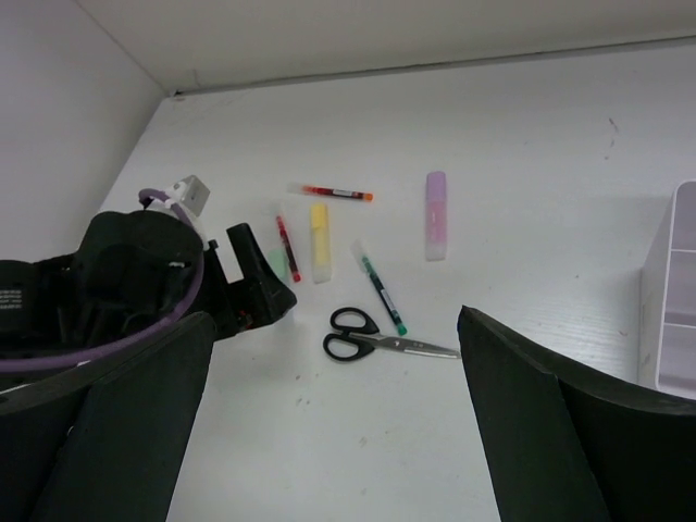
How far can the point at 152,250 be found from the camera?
0.283 meters

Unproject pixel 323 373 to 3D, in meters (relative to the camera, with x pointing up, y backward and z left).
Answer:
(-0.126, -0.493, 0.030)

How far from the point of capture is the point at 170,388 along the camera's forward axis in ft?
0.370

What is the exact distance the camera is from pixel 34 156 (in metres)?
0.739

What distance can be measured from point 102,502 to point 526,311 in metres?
0.428

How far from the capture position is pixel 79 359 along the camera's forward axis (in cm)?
27.5

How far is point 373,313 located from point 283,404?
0.147m

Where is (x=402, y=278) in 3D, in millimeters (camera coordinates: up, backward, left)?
(-18, -511, -63)

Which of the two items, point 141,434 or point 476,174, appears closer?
point 141,434

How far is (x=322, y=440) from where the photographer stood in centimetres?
45.9

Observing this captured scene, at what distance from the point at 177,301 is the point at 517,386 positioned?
10.56 inches

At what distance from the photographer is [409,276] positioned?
1.670ft

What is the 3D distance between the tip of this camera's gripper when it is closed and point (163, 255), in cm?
18.3

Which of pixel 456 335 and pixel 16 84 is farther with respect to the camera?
pixel 16 84

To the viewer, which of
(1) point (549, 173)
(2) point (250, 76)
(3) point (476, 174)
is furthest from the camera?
(2) point (250, 76)

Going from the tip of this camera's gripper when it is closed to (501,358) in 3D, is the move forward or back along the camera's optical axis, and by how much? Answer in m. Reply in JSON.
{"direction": "back", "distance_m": 0.042}

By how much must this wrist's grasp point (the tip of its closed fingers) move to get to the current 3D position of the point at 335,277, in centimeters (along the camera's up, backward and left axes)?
(0.2, -39.7, 1.3)

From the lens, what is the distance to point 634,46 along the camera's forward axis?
1.777 feet

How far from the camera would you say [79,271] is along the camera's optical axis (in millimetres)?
284

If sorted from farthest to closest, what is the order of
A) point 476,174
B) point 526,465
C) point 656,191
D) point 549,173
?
point 476,174 > point 549,173 > point 656,191 > point 526,465

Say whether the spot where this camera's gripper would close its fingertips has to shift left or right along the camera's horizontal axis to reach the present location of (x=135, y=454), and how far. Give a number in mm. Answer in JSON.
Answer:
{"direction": "left", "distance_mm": 43}

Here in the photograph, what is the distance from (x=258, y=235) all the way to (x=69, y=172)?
0.444 meters

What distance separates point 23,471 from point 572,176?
0.541 m

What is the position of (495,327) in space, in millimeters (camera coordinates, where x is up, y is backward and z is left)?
(-18, -120, -41)

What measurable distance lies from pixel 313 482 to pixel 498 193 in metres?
0.387

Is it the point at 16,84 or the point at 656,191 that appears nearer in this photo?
the point at 656,191

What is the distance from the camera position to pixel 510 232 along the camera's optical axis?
488mm
